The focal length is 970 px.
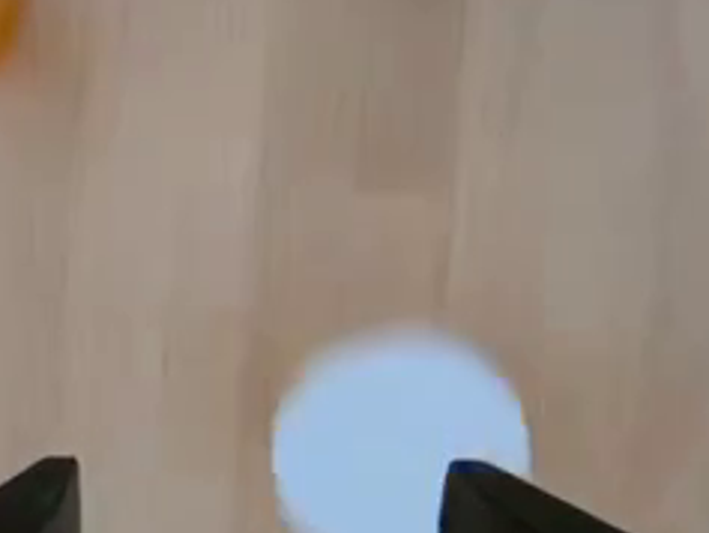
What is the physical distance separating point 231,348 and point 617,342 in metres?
0.091

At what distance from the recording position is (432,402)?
0.176 metres

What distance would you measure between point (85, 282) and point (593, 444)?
0.130 meters

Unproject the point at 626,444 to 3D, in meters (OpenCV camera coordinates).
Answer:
(0.063, 0.043, 0.241)

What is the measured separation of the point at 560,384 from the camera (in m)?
0.242

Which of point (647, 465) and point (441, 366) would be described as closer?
point (441, 366)

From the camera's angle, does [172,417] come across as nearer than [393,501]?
No

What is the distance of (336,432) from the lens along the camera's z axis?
6.91 inches

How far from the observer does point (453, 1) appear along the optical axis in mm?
245

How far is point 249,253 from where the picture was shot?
243mm

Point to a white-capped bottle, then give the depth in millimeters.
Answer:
(396, 450), 175 millimeters

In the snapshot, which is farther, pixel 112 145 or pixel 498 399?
pixel 112 145

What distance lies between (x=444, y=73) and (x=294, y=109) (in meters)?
0.036

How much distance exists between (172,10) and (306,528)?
13.7 centimetres

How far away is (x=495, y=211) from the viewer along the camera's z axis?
0.798ft

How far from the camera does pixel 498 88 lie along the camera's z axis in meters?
0.244

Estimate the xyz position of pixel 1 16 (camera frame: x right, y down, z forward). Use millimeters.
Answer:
(-88, -63, 237)

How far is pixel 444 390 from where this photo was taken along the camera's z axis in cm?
17.6
